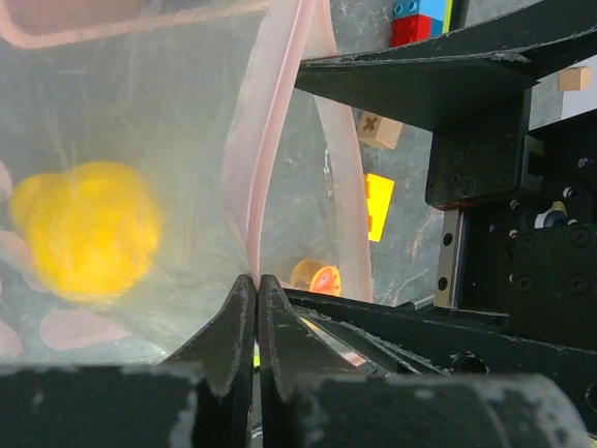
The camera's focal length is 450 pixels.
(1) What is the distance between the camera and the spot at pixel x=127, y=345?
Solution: 35.1 cm
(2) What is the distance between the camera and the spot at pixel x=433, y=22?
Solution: 45.3 cm
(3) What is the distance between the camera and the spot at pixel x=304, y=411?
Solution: 3.3 cm
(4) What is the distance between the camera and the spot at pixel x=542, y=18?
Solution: 15.1 cm
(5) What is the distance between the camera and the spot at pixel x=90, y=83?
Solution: 29.7 cm
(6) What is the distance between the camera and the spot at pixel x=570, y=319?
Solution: 14.0 cm
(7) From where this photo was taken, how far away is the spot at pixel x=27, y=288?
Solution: 29.7 cm
